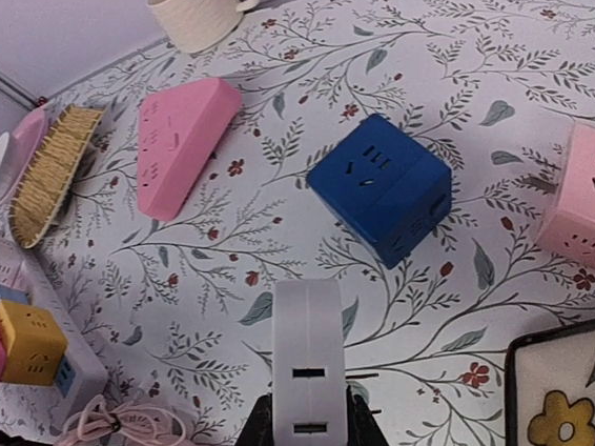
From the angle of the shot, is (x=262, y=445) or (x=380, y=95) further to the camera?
(x=380, y=95)

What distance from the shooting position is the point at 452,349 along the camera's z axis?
0.190m

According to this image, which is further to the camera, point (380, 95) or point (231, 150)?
point (231, 150)

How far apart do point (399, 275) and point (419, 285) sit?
0.015 meters

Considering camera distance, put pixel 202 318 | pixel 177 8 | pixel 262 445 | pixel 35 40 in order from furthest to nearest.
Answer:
pixel 35 40 → pixel 177 8 → pixel 202 318 → pixel 262 445

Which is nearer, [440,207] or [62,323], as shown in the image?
[440,207]

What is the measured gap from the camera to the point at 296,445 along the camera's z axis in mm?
72

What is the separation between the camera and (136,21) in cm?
45.4

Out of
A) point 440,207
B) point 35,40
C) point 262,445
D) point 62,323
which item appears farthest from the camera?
point 35,40

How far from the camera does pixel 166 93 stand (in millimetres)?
327

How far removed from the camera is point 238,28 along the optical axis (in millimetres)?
389

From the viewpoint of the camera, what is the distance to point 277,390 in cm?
7.9

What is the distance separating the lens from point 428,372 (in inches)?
7.51

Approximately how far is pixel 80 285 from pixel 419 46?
1.363 feet

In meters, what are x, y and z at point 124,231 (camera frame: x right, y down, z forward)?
(-0.176, 0.009, 0.336)

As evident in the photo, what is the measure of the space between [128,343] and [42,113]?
0.486m

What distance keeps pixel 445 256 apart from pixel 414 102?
12.4 cm

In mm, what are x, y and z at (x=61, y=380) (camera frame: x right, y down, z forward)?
(-223, 146, 265)

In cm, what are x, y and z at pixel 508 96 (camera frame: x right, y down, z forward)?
(16.0, -9.8, 23.0)

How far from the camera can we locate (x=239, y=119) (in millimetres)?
325

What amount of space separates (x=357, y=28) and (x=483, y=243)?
0.778 ft

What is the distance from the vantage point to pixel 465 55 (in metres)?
0.257

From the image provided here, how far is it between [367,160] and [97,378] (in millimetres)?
291
